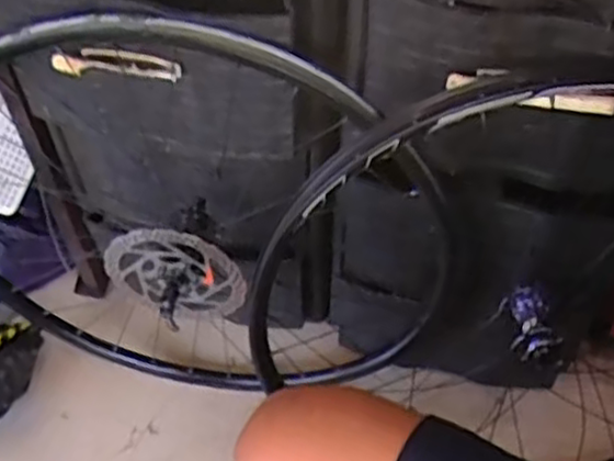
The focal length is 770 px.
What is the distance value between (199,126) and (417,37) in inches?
9.20

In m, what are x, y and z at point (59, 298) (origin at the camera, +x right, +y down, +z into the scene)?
(-0.370, 0.101, 1.141)

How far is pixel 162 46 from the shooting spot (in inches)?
25.93

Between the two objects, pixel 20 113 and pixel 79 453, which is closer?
pixel 20 113

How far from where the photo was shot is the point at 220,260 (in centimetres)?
79.8

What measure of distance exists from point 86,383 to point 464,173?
63.9 cm

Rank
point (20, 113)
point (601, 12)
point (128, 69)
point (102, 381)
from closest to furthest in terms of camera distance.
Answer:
1. point (601, 12)
2. point (128, 69)
3. point (20, 113)
4. point (102, 381)

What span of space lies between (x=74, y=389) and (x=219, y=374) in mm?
215

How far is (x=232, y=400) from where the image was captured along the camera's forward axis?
1046mm

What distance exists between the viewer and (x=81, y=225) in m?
1.034

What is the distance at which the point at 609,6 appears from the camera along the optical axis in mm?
591

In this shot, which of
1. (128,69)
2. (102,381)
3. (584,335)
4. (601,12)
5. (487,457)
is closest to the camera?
(487,457)

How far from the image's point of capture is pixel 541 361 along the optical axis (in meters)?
0.789

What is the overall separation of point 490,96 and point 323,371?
0.503 metres

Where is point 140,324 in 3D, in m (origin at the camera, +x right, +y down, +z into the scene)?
(-0.241, 0.136, 1.112)

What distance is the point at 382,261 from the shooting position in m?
0.873

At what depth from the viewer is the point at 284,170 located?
85.2 cm

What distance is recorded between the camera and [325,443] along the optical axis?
19.22 inches

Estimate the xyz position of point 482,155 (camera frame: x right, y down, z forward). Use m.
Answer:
(0.169, -0.072, 0.750)

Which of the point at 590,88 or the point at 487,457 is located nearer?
the point at 487,457

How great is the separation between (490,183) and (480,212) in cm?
3.4

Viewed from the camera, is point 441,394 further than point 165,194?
Yes

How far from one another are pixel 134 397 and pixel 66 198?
302 millimetres
